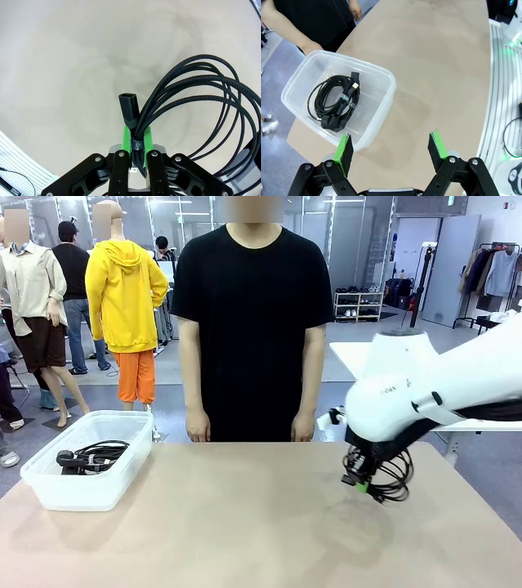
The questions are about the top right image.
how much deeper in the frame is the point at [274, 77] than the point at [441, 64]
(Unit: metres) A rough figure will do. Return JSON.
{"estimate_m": 1.46}
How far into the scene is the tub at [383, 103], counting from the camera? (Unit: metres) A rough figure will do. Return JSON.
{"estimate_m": 0.32}
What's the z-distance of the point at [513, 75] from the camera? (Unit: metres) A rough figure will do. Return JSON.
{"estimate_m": 0.56}
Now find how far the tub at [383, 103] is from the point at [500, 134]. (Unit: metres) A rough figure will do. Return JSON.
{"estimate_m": 0.50}
